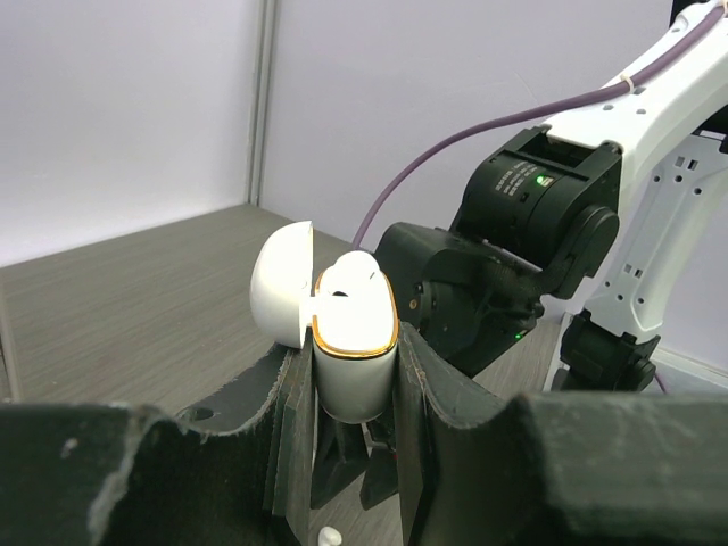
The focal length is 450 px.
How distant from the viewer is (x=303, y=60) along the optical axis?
888 mm

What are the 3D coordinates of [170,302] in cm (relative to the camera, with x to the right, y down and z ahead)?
(-26.7, 3.6, 60.9)

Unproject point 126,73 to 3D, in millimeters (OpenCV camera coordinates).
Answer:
(-376, -319, 697)

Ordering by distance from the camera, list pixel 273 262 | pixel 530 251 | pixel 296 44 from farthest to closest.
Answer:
pixel 296 44 → pixel 530 251 → pixel 273 262

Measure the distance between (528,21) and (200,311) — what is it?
2.130ft

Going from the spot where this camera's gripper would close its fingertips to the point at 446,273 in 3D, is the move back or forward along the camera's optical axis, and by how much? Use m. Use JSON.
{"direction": "forward", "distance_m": 0.067}

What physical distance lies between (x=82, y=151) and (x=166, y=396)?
1.482ft

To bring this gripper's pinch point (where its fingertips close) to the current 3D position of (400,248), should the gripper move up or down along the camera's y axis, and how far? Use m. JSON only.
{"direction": "up", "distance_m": 0.031}

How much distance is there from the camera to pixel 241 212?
965 mm

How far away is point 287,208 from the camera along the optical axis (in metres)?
1.019

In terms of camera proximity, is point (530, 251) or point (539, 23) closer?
point (530, 251)

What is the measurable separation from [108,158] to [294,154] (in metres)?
0.367

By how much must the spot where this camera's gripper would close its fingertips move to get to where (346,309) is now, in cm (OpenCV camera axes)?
(-0.2, -0.9, -3.2)

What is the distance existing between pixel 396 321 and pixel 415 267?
91mm

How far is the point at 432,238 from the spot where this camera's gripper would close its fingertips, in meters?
0.087

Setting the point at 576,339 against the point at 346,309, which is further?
the point at 576,339

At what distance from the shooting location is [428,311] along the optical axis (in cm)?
21.0

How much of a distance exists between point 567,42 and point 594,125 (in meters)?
0.509

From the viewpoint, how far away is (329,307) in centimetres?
11.8

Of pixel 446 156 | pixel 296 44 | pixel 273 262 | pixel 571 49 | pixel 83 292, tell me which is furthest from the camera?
pixel 296 44

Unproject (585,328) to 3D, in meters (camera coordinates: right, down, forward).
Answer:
(0.236, 0.056, 0.476)

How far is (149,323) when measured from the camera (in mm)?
559

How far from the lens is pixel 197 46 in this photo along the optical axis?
79.0 cm

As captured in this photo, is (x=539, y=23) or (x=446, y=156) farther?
(x=446, y=156)

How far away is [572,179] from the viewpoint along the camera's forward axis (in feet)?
0.782

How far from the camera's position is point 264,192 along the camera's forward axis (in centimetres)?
103.8

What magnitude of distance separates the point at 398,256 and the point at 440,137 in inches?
25.24
